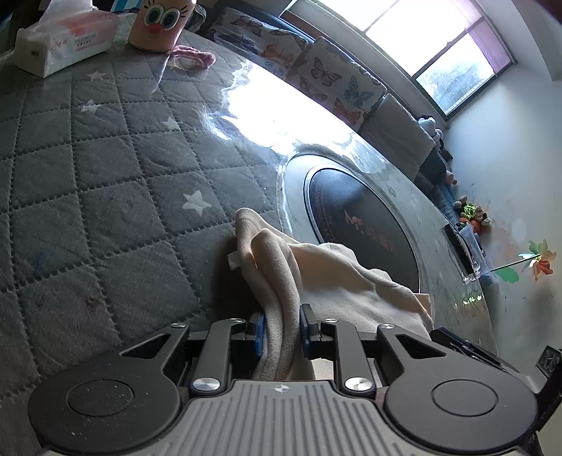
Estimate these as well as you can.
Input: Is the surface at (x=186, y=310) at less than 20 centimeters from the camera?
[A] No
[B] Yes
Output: [B]
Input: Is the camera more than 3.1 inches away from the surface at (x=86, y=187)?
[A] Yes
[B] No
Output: [A]
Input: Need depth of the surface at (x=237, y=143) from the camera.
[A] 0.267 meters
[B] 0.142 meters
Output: [A]
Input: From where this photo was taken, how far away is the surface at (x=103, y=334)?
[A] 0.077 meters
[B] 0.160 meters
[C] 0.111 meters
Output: [C]
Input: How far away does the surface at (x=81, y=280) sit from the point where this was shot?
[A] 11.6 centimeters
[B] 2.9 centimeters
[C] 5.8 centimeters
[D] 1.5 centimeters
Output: [A]
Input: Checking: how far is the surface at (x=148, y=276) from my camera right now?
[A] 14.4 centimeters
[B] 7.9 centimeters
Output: [A]
